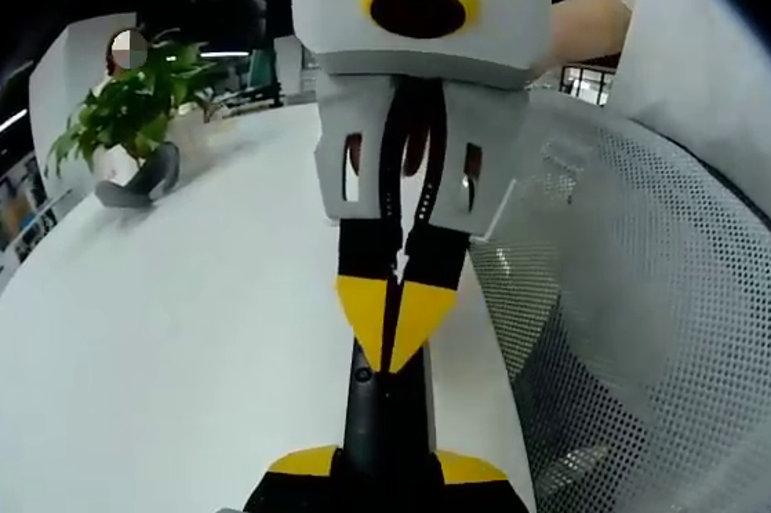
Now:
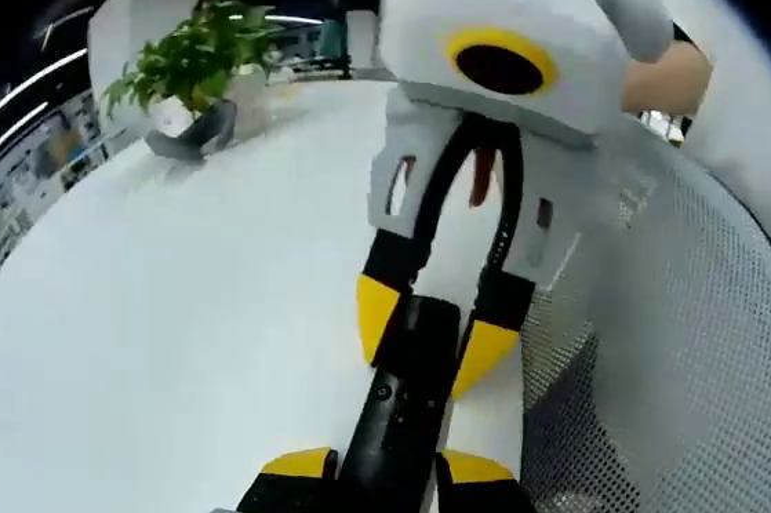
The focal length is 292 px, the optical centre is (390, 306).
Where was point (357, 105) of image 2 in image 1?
[292, 128]
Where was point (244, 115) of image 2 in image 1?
[187, 155]
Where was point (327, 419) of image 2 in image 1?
[322, 424]
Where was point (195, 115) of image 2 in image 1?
[139, 162]
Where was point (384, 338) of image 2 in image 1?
moved
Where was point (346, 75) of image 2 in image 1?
[278, 102]
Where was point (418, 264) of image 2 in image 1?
moved
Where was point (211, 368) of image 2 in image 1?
[198, 400]
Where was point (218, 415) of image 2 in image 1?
[214, 444]
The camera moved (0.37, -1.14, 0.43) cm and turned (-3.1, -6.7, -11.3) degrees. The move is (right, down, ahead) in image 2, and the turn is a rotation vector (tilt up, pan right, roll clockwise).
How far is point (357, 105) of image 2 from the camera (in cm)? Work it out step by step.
Same point in image 1: (292, 128)
Lens distortion: too large to triangulate
Depth ≈ 60.6 cm
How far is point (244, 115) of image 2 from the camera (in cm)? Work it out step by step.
Same point in image 1: (187, 155)
Lens distortion: too large to triangulate
Depth ≈ 40.1 cm
